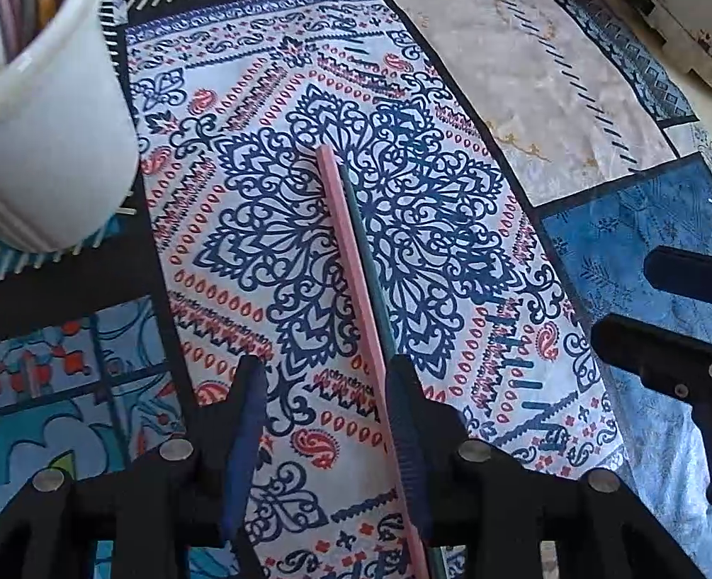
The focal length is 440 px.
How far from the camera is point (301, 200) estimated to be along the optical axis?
184mm

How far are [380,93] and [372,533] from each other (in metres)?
0.205

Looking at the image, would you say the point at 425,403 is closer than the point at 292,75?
Yes

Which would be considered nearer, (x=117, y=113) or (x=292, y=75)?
(x=117, y=113)

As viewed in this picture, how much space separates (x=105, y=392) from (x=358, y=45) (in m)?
0.220

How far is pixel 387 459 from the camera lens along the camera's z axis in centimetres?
15.6

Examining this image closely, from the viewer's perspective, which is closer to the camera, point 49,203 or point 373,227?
point 49,203

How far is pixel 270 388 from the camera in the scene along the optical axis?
15.8 cm

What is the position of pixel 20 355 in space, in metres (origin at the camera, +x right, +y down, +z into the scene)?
(-0.137, 0.030, 0.139)

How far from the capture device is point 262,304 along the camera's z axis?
16.7cm

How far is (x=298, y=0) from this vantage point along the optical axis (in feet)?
0.752

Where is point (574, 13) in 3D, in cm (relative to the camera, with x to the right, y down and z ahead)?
(19.7, -23.4, 28.9)

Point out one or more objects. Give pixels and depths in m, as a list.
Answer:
- mat (575, 86): 0.248 m
- pink chopstick (363, 320): 0.167 m

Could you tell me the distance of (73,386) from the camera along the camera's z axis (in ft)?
0.463

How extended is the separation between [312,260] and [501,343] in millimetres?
88

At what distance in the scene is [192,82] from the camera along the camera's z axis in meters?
0.195

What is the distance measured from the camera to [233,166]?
0.183 metres

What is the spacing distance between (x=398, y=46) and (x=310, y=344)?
181 millimetres
